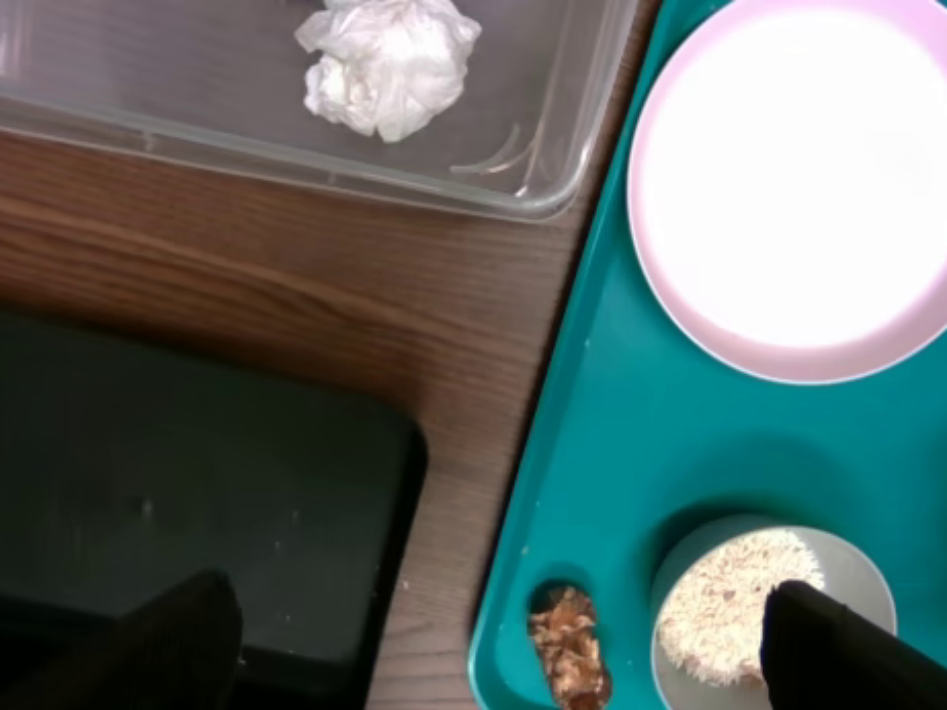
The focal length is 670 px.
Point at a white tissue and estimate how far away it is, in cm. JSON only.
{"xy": [386, 81], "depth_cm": 27.7}
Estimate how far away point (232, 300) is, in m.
0.326
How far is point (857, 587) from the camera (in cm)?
33.8
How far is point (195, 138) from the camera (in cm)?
31.0
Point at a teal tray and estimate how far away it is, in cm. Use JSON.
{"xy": [896, 458], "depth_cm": 35.6}
